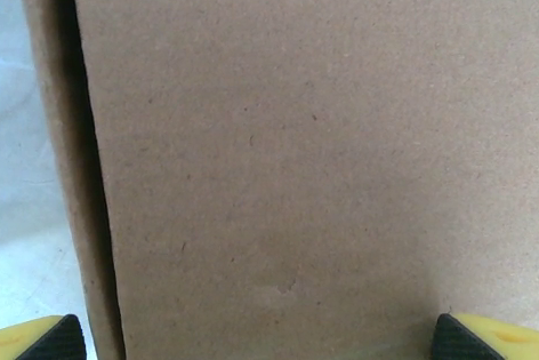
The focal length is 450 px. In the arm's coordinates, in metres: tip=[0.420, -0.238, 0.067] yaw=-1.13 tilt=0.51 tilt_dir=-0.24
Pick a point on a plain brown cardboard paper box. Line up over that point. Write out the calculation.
Plain brown cardboard paper box: at (354, 134)
Where the gripper would land: (256, 339)
Error right in the image ≈ 0.015 m
Error up in the image ≈ 0.042 m
Image right, in the arm's axes = (cos(yaw), sin(yaw)) = (cos(-1.13), sin(-1.13)) = (0.427, -0.904)
Image up, in the arm's axes = (-sin(yaw), cos(yaw)) = (0.904, 0.427)
Move = error right × image right + error up × image up = 0.015 × (0.427, -0.904) + 0.042 × (0.904, 0.427) = (0.044, 0.004) m
Goal = tip + move = (0.420, -0.238) + (0.044, 0.004) = (0.464, -0.234) m
Distance to move = √(0.044² + 0.004²) = 0.044 m
Already lined up (within 0.02 m)? 0.044 ≥ 0.02, so no
